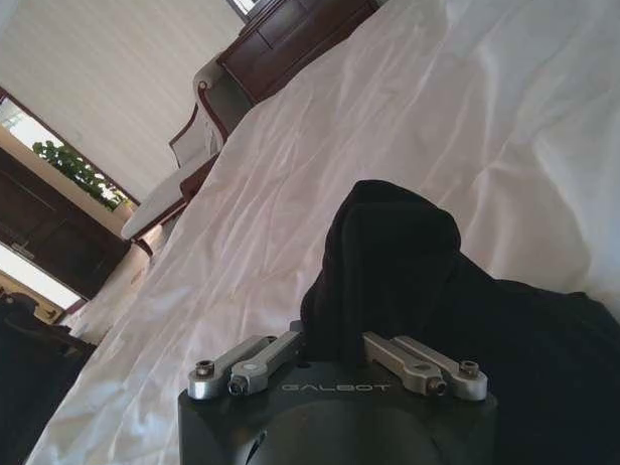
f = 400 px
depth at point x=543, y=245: 308 mm.
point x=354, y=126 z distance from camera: 723 mm.
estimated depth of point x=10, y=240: 4092 mm.
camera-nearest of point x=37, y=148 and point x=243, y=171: Point x=243, y=171.
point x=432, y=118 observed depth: 552 mm.
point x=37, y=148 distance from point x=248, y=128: 4448 mm.
